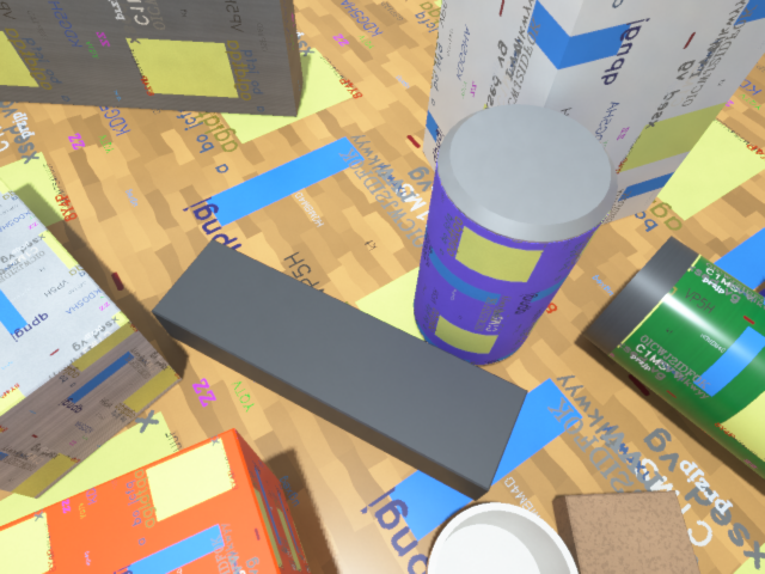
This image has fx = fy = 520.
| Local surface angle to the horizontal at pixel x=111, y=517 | 0 degrees |
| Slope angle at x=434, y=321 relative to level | 90 degrees |
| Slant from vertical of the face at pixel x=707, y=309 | 74 degrees |
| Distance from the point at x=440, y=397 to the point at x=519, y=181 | 10.5 cm |
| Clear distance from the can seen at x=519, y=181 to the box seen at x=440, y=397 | 0.9 cm |
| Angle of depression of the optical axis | 60 degrees |
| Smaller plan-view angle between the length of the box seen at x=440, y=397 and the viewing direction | 65 degrees |
